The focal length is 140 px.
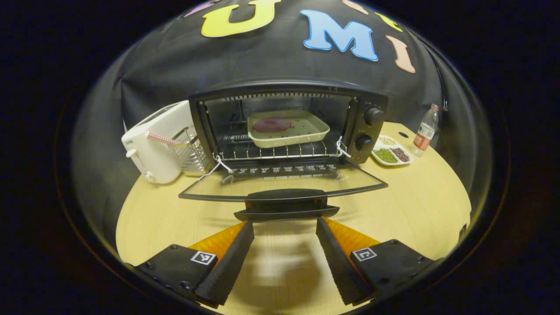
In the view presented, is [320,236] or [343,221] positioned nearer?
[320,236]

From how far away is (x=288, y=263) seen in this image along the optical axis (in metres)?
0.141

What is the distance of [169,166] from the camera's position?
0.888 ft

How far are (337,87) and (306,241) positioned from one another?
265mm

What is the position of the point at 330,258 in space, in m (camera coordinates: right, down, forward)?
(0.039, 0.087, 0.079)

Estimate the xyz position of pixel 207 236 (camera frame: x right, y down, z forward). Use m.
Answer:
(-0.120, 0.142, 0.175)

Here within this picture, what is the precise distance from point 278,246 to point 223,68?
60.3 centimetres

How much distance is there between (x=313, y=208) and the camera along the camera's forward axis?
14.0 cm

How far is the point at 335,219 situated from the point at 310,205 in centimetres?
9.9

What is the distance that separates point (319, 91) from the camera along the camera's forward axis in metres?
0.179

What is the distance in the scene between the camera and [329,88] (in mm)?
175

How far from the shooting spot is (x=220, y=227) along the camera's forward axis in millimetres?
192

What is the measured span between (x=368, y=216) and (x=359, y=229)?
0.111 ft

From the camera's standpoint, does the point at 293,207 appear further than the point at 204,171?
No

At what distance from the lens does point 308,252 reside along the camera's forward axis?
0.505 feet

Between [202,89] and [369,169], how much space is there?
38.8cm

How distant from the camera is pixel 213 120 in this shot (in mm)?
233

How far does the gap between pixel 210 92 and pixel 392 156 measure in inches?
17.70

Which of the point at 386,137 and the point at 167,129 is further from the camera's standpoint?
the point at 386,137

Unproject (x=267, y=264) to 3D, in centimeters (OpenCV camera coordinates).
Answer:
(-1.8, 16.1, 13.9)

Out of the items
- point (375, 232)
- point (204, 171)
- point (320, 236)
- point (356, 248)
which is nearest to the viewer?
point (356, 248)

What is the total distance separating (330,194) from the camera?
0.142 meters

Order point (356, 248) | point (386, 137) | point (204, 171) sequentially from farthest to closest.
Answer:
point (386, 137)
point (204, 171)
point (356, 248)
